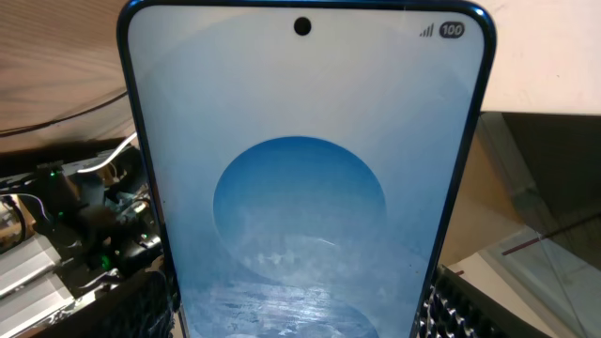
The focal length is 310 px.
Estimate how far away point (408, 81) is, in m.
0.065
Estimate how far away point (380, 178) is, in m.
0.076
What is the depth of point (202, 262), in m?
0.089
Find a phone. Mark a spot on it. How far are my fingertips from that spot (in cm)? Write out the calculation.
Where the fingertips would meet: pixel (299, 277), depth ~ 9.5 cm
Phone: pixel (305, 99), depth ~ 6.8 cm
Forward = object depth - fingertip depth = 6.8 - 9.5 = -2.7 cm
Right of the fingertips ~ 0.2 cm
Down from the fingertips ~ -4.9 cm
Distance = sqrt(forward**2 + right**2 + down**2) = sqrt((-2.7)**2 + 0.2**2 + (-4.9)**2) = 5.6 cm
